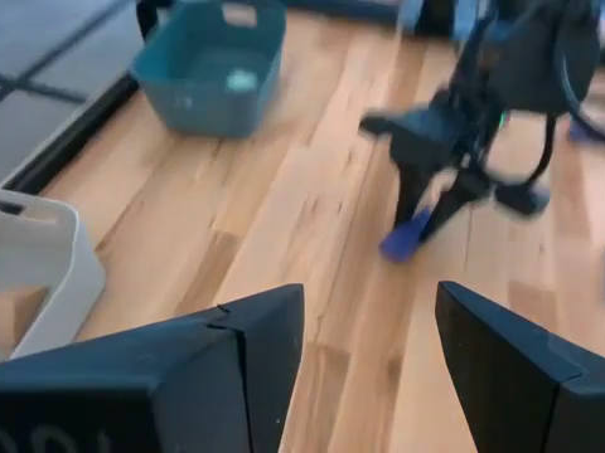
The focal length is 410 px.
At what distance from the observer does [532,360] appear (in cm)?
6.1

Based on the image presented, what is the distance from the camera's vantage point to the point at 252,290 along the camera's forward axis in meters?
0.38

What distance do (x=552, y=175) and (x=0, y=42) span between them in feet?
8.84

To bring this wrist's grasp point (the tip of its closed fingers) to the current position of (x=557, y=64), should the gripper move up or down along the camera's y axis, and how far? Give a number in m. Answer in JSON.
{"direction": "up", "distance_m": 0.123}

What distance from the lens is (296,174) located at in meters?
0.47

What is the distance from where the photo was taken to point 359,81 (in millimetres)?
586

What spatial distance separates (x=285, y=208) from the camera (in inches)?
17.35

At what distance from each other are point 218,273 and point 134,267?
8.0 cm

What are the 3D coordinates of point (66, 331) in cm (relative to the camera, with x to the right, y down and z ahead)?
(-18.9, 8.5, 33.9)

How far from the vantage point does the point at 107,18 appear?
7.840 ft

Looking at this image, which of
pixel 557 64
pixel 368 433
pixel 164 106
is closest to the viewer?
pixel 557 64

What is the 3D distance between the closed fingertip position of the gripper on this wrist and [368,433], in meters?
0.24

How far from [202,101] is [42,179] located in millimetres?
189

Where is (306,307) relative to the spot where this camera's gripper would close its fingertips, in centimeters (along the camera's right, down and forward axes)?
(-1.3, 5.3, 26.2)

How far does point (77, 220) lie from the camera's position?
0.32 metres

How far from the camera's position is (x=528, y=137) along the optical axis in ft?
1.69

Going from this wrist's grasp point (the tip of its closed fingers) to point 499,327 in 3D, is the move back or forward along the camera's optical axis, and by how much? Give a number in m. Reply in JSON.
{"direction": "back", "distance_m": 0.035}

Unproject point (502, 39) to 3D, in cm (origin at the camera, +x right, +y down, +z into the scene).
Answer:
(12.9, -12.1, 25.5)

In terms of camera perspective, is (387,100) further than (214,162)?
Yes

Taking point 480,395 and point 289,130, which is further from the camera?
point 289,130

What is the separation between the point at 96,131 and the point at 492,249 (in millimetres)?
476

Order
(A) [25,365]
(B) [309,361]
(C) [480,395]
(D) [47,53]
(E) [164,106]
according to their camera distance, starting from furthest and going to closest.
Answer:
(D) [47,53]
(E) [164,106]
(B) [309,361]
(C) [480,395]
(A) [25,365]

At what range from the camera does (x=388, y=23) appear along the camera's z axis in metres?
0.68

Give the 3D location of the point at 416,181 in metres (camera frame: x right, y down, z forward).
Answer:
(0.110, -0.043, 0.385)

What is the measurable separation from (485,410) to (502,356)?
0.048 ft

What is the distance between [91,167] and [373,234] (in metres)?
0.32

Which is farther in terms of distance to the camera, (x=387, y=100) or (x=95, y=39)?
(x=95, y=39)
